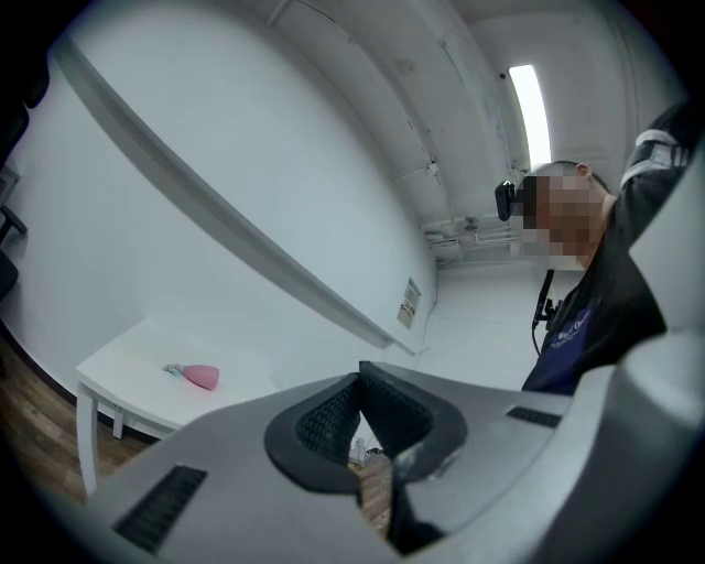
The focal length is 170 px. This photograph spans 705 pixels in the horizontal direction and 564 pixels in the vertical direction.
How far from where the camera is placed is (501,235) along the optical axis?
5.611 feet

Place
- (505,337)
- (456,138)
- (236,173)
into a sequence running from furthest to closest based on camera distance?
(505,337) > (456,138) > (236,173)

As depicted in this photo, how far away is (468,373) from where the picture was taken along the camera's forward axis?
1.59m

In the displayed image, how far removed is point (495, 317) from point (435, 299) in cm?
89.9

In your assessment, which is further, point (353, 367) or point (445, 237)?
point (445, 237)

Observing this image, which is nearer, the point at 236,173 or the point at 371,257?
the point at 236,173

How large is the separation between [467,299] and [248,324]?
255.6cm

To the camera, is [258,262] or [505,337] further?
[505,337]

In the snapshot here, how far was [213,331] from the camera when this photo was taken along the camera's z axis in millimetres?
681

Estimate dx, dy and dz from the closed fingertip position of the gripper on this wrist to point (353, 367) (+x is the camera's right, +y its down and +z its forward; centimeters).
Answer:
(-2.4, 72.8, 128.7)

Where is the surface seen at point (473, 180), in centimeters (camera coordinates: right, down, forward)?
(136.1, -116.1, 150.4)

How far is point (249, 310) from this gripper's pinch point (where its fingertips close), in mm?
935

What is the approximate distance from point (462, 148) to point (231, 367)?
264.5cm

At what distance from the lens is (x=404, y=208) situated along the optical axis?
1815 millimetres

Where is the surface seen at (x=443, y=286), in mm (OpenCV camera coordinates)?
(1398, 98, 2445)

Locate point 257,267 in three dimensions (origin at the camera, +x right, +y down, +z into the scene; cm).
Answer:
(-55.3, -7.7, 86.3)

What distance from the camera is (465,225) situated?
160.8cm

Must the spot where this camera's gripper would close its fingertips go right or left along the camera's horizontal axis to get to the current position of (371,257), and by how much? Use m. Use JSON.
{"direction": "right", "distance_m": 0.132}

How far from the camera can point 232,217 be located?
2.419 feet

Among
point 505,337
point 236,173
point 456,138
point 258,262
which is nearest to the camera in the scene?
point 236,173

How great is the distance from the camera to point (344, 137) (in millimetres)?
1122

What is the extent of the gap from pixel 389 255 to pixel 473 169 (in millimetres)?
1404

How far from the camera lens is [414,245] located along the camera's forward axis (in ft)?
6.51

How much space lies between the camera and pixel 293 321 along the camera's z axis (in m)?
1.02

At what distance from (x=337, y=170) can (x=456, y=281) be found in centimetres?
228.7

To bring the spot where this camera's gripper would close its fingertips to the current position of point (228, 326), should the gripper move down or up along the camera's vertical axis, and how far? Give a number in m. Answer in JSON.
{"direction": "down", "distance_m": 0.189}

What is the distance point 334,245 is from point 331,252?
2.42 inches
